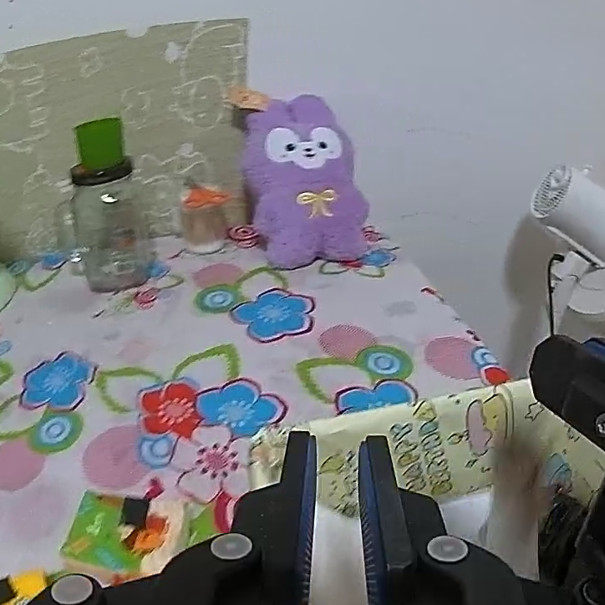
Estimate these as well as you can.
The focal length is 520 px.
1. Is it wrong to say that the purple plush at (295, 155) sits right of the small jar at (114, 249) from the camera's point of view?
no
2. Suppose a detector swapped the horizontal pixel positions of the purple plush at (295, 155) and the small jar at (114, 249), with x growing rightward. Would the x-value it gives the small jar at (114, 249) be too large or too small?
too large
